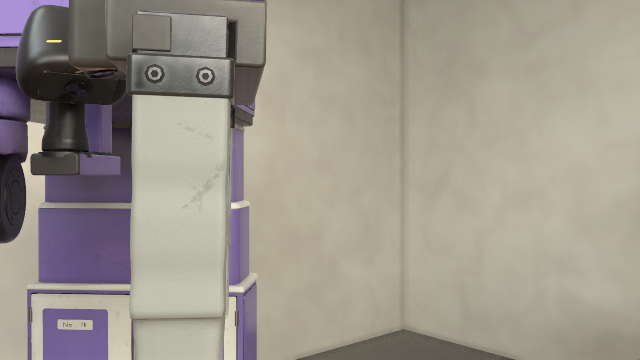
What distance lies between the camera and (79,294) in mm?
1211

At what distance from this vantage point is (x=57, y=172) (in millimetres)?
536

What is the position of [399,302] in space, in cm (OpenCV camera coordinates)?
(61.9, 95.3, 422.8)

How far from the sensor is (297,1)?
3.554m

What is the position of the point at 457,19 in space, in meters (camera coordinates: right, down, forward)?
(0.979, -1.143, 3.870)

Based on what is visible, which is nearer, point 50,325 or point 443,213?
point 50,325

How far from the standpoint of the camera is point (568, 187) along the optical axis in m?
3.278

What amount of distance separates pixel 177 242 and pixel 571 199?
3485mm

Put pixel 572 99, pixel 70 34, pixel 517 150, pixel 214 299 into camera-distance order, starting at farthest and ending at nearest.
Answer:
pixel 517 150 > pixel 572 99 > pixel 70 34 > pixel 214 299

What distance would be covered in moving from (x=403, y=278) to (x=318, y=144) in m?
1.343

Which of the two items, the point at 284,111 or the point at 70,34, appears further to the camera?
the point at 284,111

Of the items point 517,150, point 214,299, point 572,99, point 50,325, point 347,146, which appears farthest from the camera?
point 347,146

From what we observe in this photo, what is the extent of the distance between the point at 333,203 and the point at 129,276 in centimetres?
261.0

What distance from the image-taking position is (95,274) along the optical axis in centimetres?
121.8

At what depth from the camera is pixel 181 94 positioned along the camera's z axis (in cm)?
14.3

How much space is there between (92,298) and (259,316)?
88.24 inches

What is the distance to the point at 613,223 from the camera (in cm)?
308.6

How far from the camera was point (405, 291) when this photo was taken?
424.6 cm

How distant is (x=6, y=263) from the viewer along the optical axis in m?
2.461

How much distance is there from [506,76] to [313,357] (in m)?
2.252

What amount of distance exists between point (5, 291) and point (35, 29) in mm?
2381

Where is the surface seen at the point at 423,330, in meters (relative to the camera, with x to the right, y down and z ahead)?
(0.784, 1.140, 4.115)

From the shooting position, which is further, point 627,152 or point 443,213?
point 443,213
